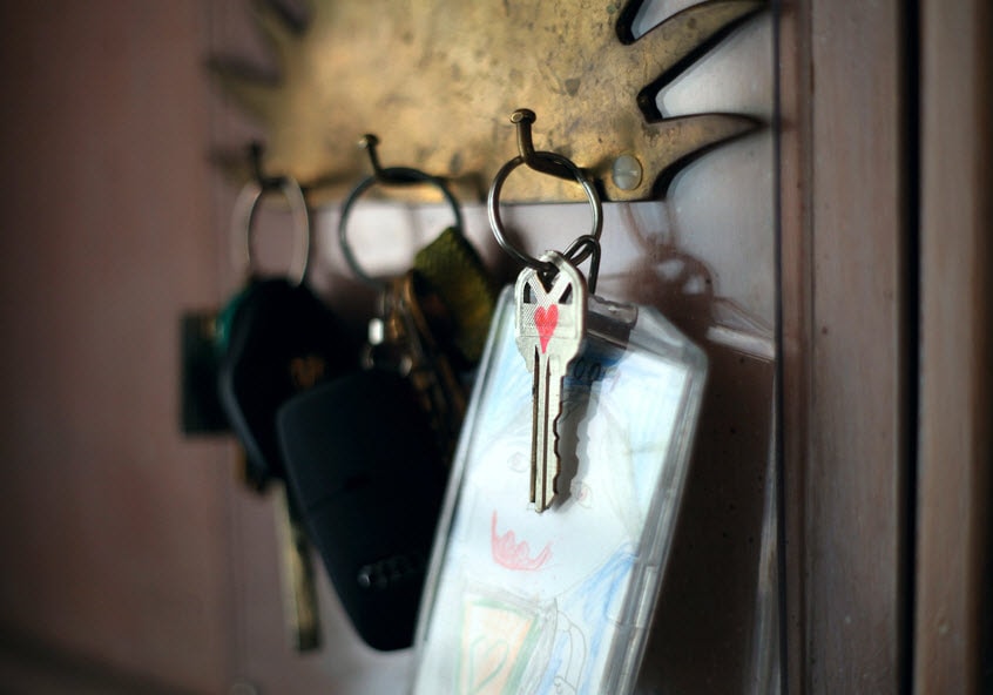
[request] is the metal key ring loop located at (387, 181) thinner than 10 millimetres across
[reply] no
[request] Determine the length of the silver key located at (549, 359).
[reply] 49 millimetres
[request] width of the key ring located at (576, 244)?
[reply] 25 millimetres
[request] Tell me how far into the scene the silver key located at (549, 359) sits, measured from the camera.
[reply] 248 millimetres
